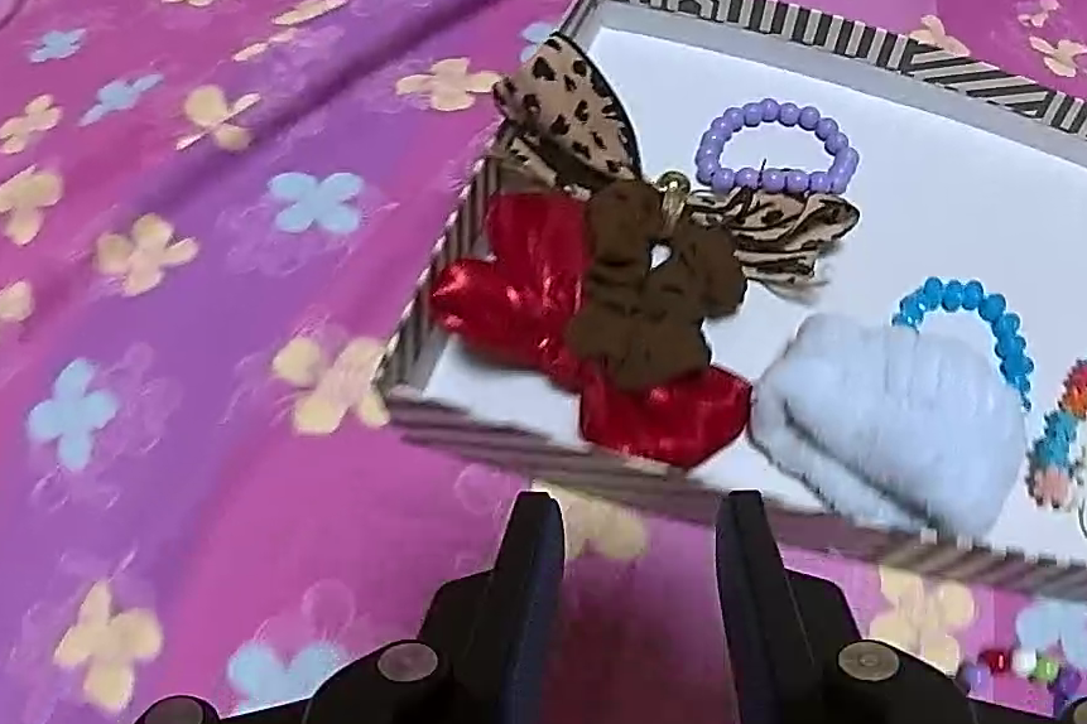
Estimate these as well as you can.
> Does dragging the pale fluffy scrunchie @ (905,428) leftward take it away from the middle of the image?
No.
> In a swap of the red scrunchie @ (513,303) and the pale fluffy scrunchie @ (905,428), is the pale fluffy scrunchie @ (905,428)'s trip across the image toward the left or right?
Left.
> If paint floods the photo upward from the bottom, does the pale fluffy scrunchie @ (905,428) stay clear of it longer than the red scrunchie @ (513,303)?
No.
